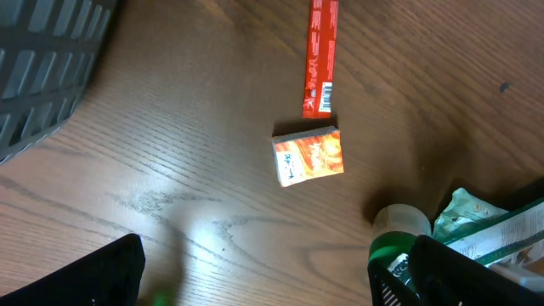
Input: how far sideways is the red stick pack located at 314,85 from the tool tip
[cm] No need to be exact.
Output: Just about 4 centimetres right.
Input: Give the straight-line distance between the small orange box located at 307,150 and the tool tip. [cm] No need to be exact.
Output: 21 centimetres away.
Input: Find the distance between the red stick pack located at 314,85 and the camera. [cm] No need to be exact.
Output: Depth: 30 centimetres.
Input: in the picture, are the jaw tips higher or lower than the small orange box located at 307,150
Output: The jaw tips are lower in the picture.
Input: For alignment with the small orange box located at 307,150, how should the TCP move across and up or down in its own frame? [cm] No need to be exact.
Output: Move the gripper 4 centimetres right and 5 centimetres down.
